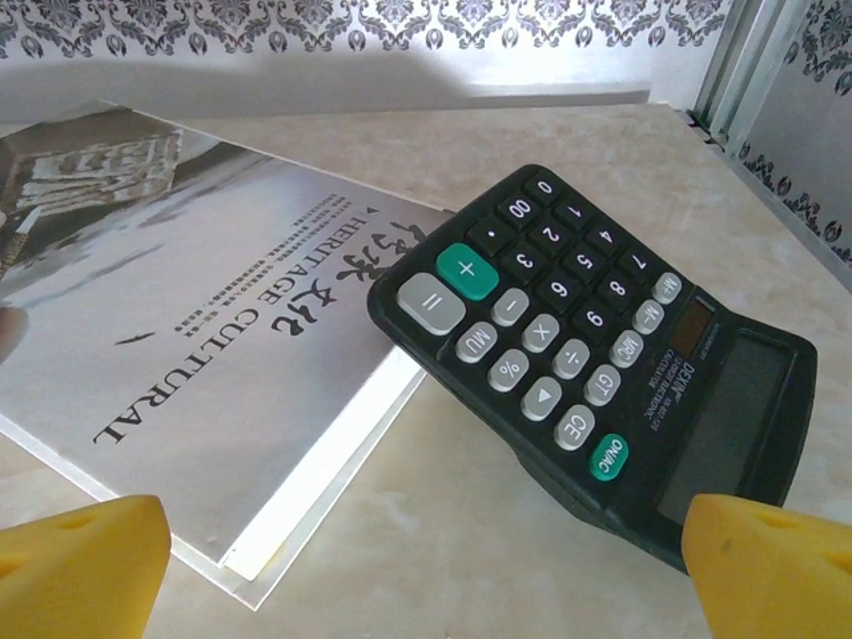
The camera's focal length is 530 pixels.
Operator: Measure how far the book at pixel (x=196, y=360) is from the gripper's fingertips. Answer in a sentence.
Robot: The straight-line distance between the gripper tips and the book at pixel (x=196, y=360) is 12.0 cm.
